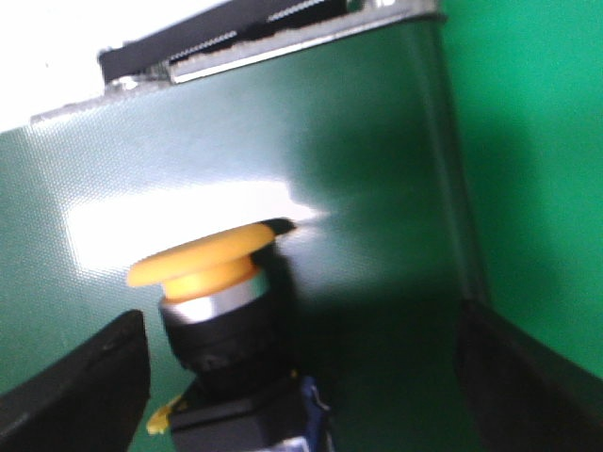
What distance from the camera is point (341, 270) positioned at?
0.466 feet

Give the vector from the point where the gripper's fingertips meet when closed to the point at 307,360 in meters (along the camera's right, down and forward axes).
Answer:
(0.000, 0.013, 0.028)

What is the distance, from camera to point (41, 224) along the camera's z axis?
0.502ft

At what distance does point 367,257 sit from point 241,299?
4.1 cm

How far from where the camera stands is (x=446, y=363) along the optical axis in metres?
0.140

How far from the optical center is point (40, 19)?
0.224 m

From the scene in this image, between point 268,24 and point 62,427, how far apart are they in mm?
124

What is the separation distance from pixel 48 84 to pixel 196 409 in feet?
0.592

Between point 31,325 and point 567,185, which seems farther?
point 567,185

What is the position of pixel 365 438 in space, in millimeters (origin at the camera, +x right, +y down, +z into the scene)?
(20, 69, 144)

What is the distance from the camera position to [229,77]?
5.65 inches

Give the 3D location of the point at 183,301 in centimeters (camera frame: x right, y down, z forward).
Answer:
(-3.0, 2.3, 12.2)

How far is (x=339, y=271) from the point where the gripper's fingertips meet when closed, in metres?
0.031

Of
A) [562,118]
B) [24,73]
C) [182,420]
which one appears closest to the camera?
[182,420]

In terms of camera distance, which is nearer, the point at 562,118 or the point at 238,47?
the point at 238,47

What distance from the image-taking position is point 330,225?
14.2cm

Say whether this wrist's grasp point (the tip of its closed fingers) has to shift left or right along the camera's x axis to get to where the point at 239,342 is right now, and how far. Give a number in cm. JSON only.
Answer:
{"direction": "left", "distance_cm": 1.8}

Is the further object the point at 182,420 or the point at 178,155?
the point at 178,155

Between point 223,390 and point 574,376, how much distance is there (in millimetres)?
80

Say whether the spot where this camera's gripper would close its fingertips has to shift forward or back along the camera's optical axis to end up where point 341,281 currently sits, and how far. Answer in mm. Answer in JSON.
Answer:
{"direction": "forward", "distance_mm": 26}

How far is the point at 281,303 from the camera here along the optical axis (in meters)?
0.145

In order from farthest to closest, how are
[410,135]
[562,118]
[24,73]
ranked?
[24,73] > [562,118] > [410,135]

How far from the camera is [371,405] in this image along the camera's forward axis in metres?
0.143

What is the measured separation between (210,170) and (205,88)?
26 millimetres

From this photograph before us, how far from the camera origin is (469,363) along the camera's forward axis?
108 millimetres

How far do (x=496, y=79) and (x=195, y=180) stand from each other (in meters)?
0.134

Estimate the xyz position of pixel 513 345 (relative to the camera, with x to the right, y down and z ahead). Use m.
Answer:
(0.042, 0.025, 0.090)
